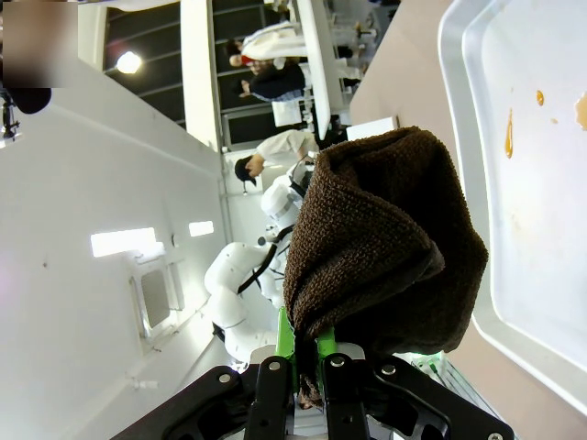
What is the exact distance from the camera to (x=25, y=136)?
152.7 centimetres

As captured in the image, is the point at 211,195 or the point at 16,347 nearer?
the point at 16,347

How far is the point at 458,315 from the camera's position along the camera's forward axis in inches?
4.91

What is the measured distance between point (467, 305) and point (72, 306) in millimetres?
2333

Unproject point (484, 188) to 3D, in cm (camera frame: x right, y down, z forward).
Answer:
(21.2, -4.2, 32.5)

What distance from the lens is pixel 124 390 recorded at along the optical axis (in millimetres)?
2134

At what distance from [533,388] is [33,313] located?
2123 millimetres

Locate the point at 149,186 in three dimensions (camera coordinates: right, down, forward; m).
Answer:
(-1.495, -0.418, 3.262)

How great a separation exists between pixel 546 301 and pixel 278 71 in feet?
13.193

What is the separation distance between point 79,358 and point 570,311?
93.58 inches

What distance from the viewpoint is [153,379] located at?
2579mm

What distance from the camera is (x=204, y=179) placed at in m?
5.088

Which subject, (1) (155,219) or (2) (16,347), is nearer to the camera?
(2) (16,347)

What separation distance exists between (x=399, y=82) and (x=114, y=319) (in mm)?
2531

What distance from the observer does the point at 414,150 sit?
115mm

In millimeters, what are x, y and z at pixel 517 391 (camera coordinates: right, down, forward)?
(248, 182, 276)

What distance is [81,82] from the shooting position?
6.971 ft

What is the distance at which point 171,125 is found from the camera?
4038 mm

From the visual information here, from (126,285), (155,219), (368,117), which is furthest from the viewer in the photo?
(155,219)

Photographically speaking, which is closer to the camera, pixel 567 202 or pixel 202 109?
pixel 567 202

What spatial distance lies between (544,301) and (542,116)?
16.2 centimetres

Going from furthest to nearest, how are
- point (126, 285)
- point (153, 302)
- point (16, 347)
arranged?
1. point (153, 302)
2. point (126, 285)
3. point (16, 347)

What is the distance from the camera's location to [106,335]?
2133 mm
